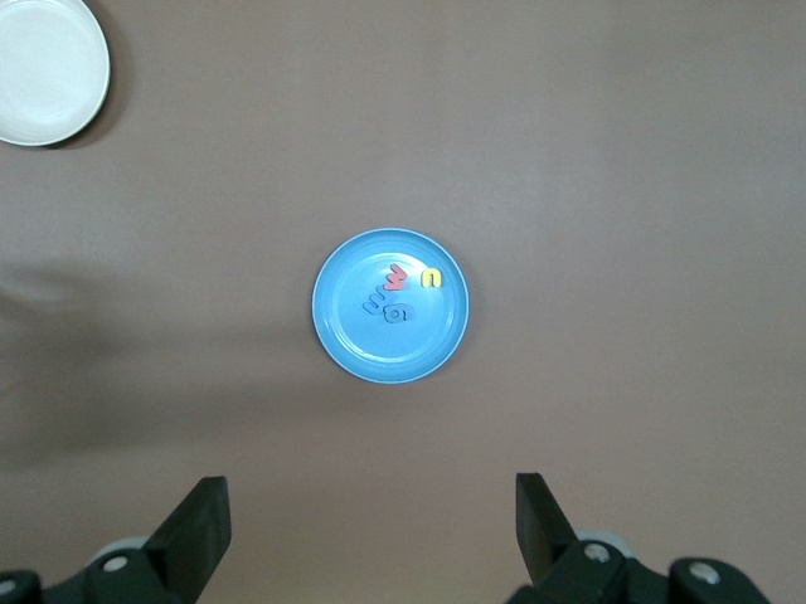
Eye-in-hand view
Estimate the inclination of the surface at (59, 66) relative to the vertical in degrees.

89 degrees

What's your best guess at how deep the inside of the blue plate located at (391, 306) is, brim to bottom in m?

0.02 m

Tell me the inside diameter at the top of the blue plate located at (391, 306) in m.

0.19 m

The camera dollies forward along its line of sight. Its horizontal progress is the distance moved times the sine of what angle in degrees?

5 degrees

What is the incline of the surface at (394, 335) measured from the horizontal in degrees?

1 degree

